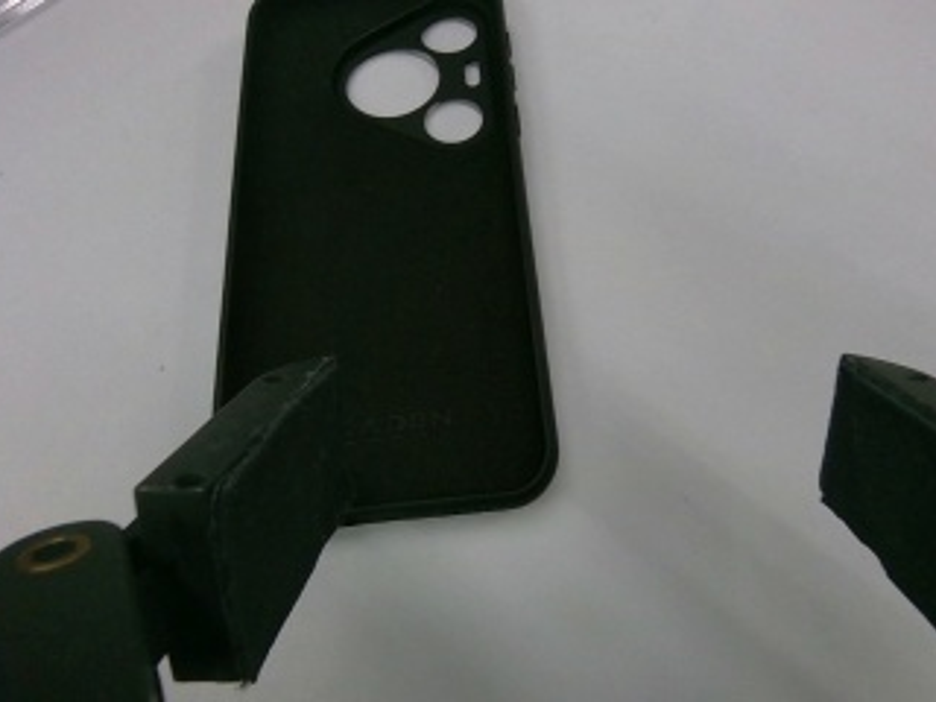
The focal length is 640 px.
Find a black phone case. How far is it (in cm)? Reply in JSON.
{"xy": [384, 276], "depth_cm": 16.7}
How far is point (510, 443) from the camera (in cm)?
14.8
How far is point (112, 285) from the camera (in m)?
0.170
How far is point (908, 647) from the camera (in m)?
0.131
